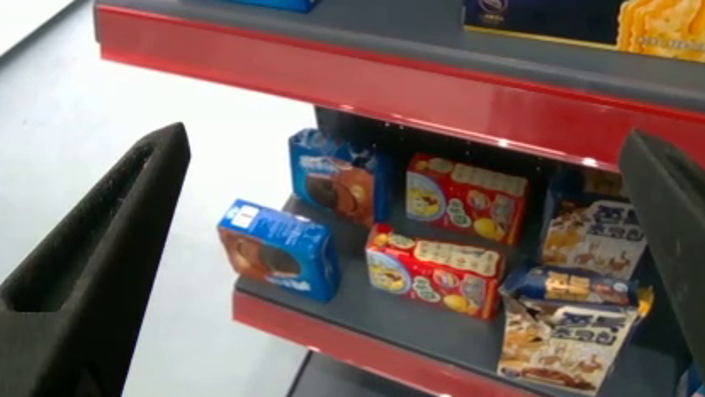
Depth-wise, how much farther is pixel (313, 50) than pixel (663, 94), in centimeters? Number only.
4.7
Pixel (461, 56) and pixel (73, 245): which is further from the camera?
pixel (461, 56)
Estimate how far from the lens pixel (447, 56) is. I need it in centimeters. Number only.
31.0
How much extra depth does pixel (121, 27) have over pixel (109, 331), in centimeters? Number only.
29.2
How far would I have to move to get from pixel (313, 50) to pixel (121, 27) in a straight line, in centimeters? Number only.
15.0
